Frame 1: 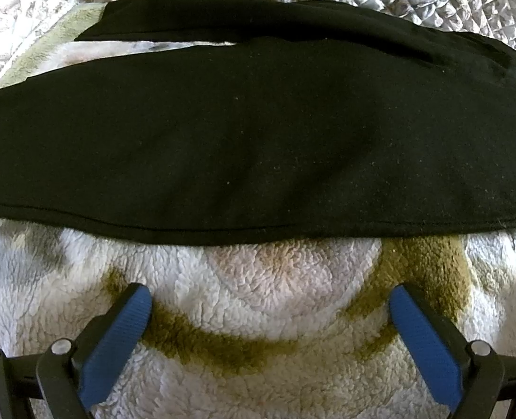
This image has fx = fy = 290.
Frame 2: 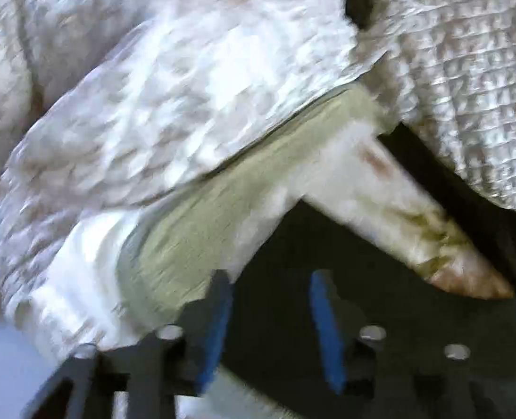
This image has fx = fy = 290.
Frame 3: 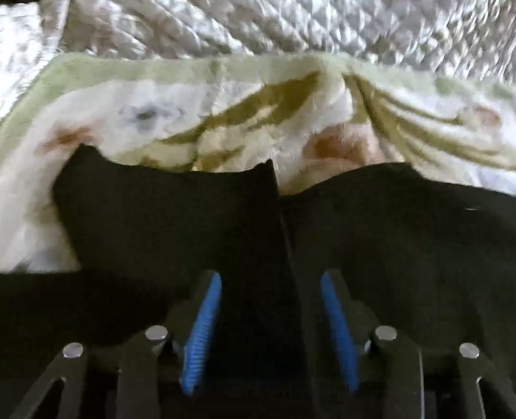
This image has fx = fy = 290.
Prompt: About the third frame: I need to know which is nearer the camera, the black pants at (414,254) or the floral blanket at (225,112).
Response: the black pants

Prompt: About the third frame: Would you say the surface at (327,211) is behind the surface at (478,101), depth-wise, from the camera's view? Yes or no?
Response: no

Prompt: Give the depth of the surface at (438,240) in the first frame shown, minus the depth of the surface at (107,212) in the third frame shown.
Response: -46 millimetres

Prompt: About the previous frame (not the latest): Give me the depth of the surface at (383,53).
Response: 407 millimetres

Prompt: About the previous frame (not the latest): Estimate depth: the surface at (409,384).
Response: 54 millimetres

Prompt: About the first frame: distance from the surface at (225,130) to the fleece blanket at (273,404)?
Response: 132 millimetres

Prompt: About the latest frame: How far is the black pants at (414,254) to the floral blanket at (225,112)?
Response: 199 millimetres

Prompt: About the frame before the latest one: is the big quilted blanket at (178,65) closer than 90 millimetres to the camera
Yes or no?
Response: no

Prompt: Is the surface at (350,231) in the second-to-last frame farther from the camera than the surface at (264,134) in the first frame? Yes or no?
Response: yes

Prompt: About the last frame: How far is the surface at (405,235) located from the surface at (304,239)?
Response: 60 millimetres

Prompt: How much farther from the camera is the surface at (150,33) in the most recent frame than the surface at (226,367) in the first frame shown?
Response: 231 millimetres

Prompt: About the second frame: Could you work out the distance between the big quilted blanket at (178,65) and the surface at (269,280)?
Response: 164 millimetres

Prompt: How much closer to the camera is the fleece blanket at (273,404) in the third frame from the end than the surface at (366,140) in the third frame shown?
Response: 144 millimetres

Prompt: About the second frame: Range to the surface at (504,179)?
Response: 397 millimetres

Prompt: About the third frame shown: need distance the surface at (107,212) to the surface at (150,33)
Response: 294 millimetres

